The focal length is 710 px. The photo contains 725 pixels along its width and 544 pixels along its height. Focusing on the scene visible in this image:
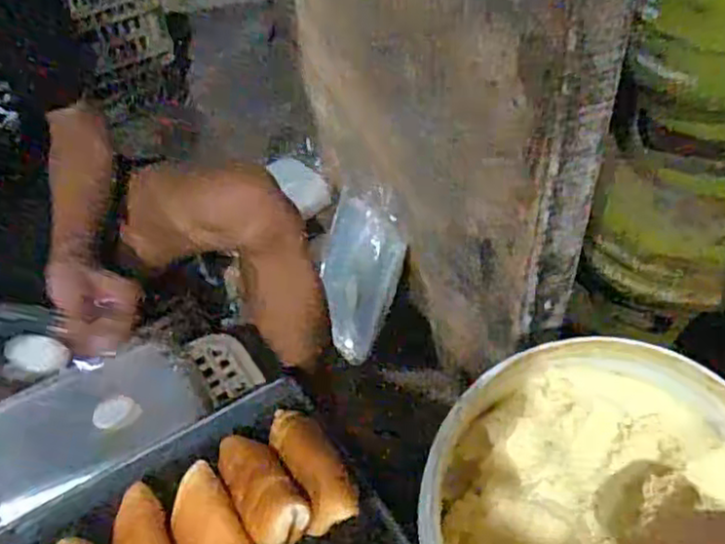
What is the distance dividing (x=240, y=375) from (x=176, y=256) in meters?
0.163

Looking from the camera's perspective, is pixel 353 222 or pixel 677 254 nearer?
pixel 677 254

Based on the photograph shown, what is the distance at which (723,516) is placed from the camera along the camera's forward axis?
2.045 ft

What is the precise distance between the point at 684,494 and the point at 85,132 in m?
0.728

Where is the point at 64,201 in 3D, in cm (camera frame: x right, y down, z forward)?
(-32.6, -7.7, 77.5)

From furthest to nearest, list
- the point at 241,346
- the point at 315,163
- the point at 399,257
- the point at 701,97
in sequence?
1. the point at 315,163
2. the point at 399,257
3. the point at 241,346
4. the point at 701,97

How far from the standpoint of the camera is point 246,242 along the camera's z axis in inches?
35.18

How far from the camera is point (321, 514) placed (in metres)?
0.654

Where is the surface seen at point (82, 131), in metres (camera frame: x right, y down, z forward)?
(-0.321, -0.161, 0.811)

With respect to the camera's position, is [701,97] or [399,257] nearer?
[701,97]

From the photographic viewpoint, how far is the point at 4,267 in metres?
0.727

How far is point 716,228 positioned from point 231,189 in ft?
1.810

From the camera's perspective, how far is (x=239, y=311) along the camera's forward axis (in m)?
0.887

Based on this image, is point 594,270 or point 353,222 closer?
point 594,270

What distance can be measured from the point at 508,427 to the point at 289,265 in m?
0.372

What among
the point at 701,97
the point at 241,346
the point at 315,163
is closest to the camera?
the point at 701,97

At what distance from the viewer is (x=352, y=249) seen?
1.082m

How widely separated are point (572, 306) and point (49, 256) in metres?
0.554

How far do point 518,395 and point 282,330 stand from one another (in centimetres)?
35.2

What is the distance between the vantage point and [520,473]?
666 mm

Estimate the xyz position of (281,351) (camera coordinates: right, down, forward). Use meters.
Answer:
(-0.105, 0.102, 0.913)

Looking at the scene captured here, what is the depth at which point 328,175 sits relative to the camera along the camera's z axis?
4.202 feet

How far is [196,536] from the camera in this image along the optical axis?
0.645 m
